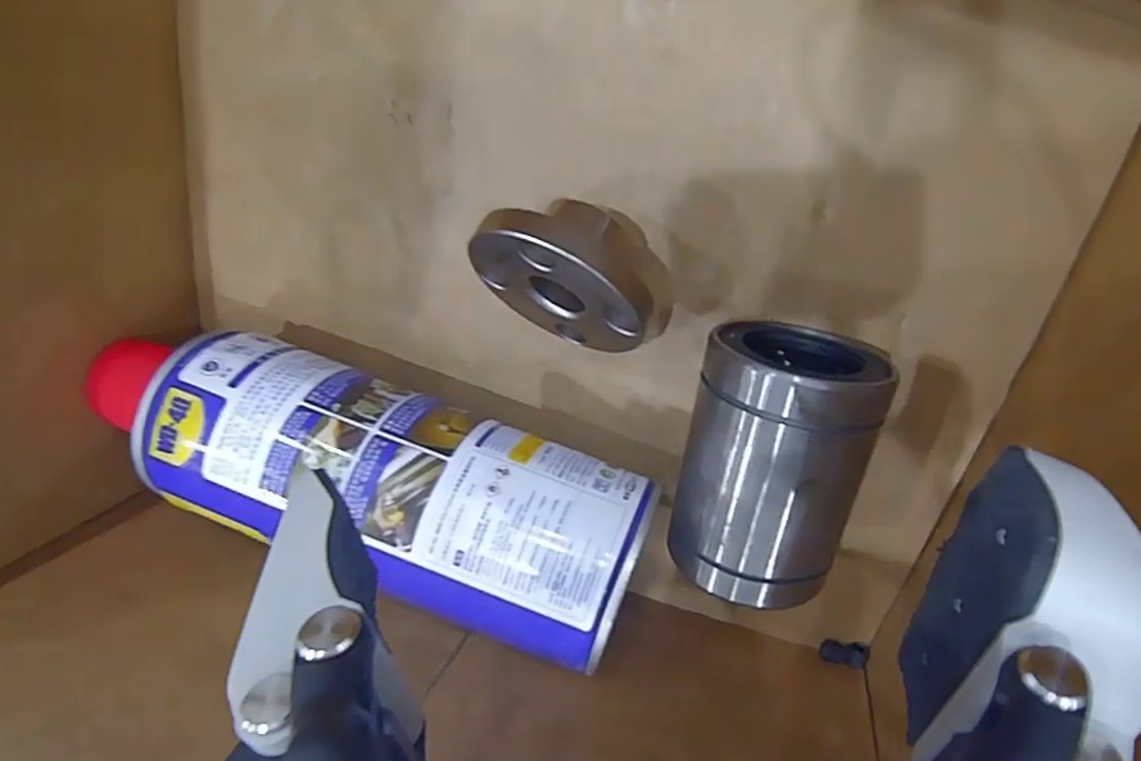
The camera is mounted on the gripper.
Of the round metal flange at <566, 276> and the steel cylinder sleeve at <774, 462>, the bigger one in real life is the steel cylinder sleeve.
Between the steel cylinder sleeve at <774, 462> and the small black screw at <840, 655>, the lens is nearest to the steel cylinder sleeve.
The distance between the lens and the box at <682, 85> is 168 millimetres.
